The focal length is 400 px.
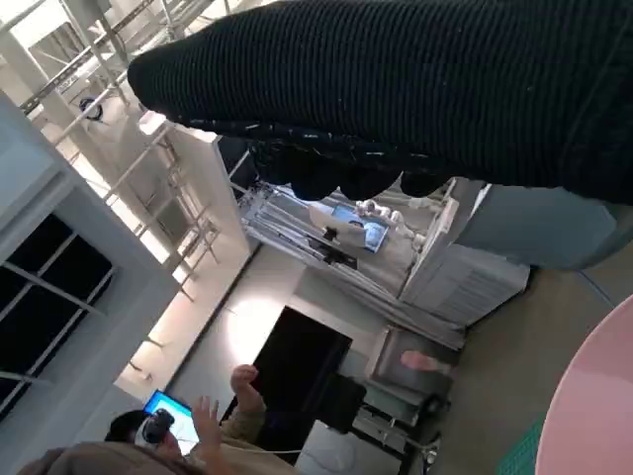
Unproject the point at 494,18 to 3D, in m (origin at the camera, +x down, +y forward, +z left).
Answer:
(-0.035, 0.063, -0.028)

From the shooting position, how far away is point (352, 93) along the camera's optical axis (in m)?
0.073

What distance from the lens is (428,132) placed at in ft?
0.231

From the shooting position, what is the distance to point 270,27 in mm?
77

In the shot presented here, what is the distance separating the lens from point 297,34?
75 millimetres

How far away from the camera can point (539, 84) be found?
0.198 feet

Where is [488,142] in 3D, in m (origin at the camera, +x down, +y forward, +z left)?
(-0.016, 0.067, -0.029)

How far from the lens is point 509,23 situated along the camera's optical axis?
6.2cm

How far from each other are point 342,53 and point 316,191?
0.073 metres

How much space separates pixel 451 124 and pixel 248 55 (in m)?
0.042

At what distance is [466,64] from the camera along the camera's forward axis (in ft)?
0.211

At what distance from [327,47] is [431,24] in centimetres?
1.8

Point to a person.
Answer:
[148,435]

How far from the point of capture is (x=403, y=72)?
0.225 ft
